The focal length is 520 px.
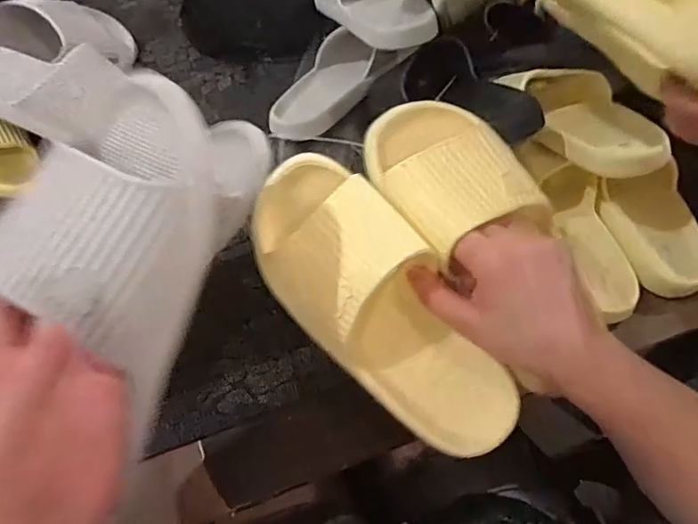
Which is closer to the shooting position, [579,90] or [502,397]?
[502,397]

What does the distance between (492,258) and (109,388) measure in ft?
0.789

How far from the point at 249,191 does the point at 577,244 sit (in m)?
0.350

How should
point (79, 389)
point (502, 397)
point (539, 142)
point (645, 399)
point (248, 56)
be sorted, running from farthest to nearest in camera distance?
point (248, 56) → point (539, 142) → point (502, 397) → point (645, 399) → point (79, 389)

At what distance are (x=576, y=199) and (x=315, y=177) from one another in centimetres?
33.5

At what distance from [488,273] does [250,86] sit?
1.672 feet

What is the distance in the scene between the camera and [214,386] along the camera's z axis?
47.5cm

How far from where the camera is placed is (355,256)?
357 millimetres

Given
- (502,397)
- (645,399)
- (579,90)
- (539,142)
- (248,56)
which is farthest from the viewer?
(248,56)

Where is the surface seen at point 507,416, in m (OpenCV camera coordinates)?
(0.114, 0.111, 0.376)

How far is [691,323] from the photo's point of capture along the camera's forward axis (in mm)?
520

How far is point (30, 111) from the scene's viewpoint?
1.844 feet

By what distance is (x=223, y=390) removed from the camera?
477 millimetres

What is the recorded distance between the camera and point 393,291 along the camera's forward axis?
1.278ft

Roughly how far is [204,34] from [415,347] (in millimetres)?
574

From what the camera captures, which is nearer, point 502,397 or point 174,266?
point 174,266

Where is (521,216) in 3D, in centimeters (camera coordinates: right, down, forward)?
(13.3, -3.5, 40.4)

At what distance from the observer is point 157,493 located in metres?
0.435

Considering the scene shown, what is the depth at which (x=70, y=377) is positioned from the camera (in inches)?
10.14

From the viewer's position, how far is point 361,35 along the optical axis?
0.610 meters

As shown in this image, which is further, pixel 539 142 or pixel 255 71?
pixel 255 71

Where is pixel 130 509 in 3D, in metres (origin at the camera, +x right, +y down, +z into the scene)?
(-0.175, 0.197, 0.419)

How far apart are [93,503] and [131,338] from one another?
0.081 m
